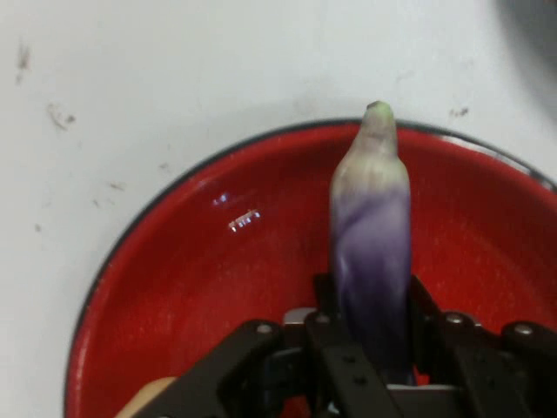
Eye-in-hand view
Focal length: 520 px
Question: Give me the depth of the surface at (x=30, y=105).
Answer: 27.5 cm.

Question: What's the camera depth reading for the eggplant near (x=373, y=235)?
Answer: 16.7 cm.

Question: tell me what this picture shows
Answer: a black gripper is at a purple and pale eggplant over a shiny red dish with a dark rim, set on a scuffed white surface.

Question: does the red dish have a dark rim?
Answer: yes, its rim is dark.

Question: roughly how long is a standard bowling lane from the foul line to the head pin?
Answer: about 60 feet (18 m)

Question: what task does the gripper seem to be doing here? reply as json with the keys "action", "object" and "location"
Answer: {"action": "picking up or placing", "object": "eggplant", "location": "red dish"}

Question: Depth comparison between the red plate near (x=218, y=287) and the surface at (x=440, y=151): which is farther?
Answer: The red plate near (x=218, y=287).

